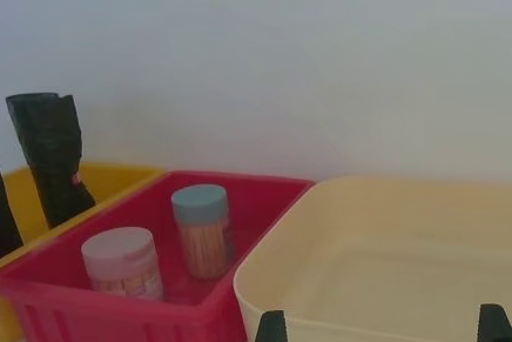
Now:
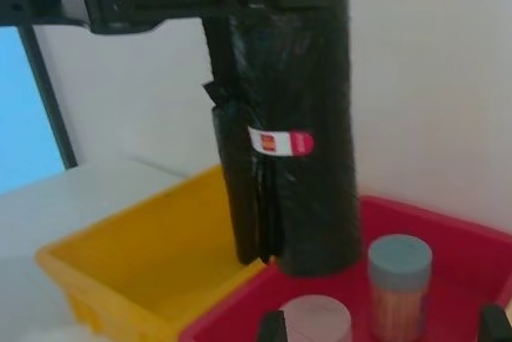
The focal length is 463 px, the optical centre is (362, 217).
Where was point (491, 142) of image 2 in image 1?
[272, 102]
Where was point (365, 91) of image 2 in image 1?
[159, 70]
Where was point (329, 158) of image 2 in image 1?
moved
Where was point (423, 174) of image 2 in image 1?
[223, 140]
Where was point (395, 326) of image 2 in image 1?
[205, 259]
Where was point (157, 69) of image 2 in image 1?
out of view
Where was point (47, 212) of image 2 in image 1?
out of view
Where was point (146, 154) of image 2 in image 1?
out of view
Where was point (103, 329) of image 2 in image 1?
out of view
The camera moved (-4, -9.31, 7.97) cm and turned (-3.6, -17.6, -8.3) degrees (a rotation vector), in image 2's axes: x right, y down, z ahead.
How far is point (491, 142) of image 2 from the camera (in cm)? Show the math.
Match in image 1: (272, 102)
Lens distortion: small
Without the rotation = (272, 102) rotated by (3.6, 17.6, 8.3) degrees = (435, 70)
Shift in y = 70 - 142 = -72 px
Pixels from centre = 70 - 217 = -147 px
Depth = (focal length * move down - pixels from centre * move ahead) / shift = (463 * (-9.31) - (-147) * 7.97) / (-72) = (-4310.53 - (-1171.59)) / (-72) = -3138.94 / (-72) = 43.6 cm
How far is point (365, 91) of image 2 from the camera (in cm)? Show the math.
Match in image 1: (159, 70)
Lens distortion: small
Without the rotation = (159, 70) rotated by (3.6, 17.6, 8.3) degrees = (333, 33)
Shift in y = 33 - 91 = -58 px
Pixels from centre = 33 - 217 = -184 px
Depth = (focal length * move down - pixels from centre * move ahead) / shift = (463 * (-9.31) - (-184) * 7.97) / (-58) = (-4310.53 - (-1466.48)) / (-58) = -2844.05 / (-58) = 49.0 cm
